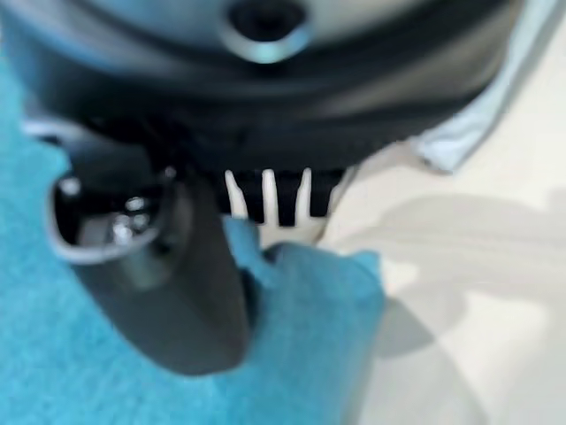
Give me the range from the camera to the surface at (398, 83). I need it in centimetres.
The surface at (398, 83) sits about 4.7 centimetres away.

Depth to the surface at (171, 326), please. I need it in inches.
Roughly 2.8 inches from the viewpoint.

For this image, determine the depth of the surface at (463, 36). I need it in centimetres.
The camera is 4.3 centimetres from the surface at (463, 36).

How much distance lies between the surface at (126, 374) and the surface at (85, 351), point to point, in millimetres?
About 18 millimetres, straight-line.

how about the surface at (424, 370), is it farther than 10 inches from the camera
no

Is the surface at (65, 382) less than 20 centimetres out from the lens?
yes

